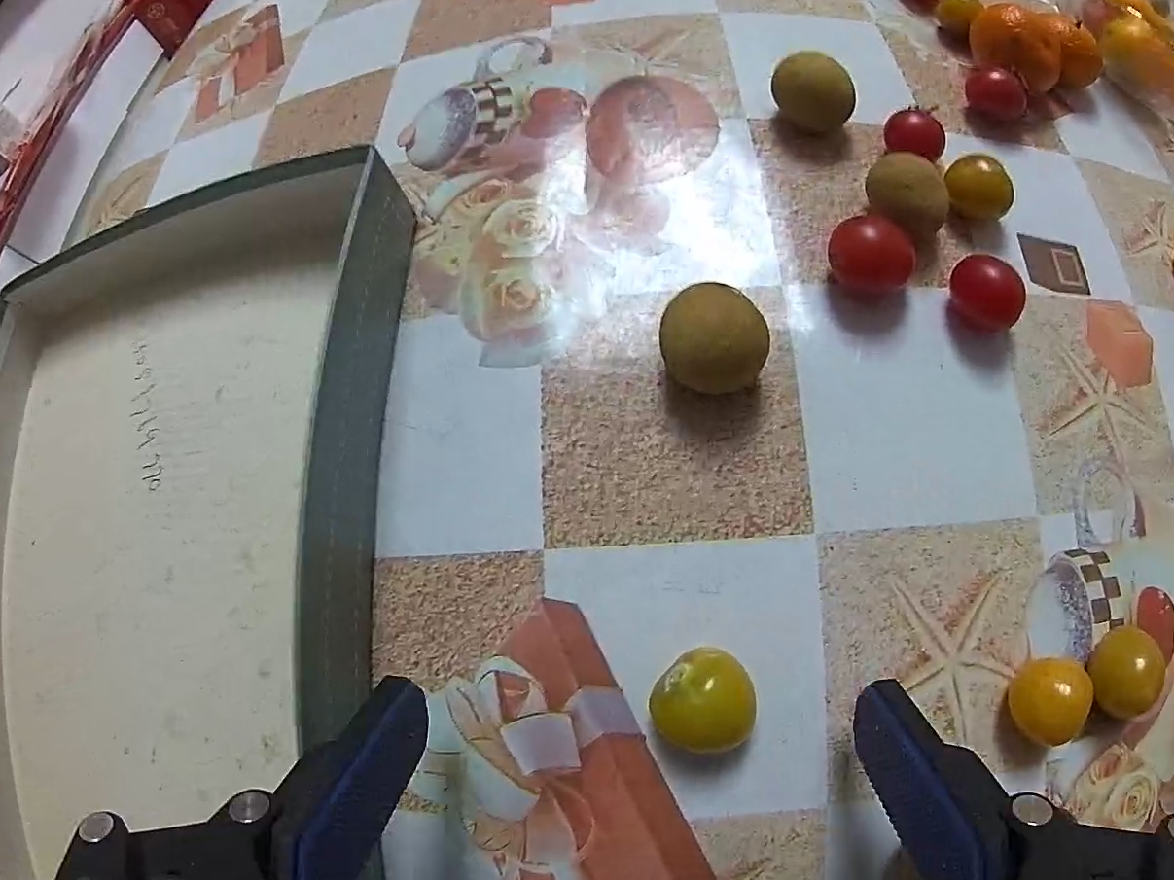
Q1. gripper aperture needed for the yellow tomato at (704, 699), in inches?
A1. Approx. 0.9 in

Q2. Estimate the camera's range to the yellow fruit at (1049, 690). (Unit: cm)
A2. Approx. 11.1 cm

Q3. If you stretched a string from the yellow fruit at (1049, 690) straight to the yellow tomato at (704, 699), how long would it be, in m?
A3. Approx. 0.082 m

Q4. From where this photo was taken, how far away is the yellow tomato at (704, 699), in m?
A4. Approx. 0.120 m

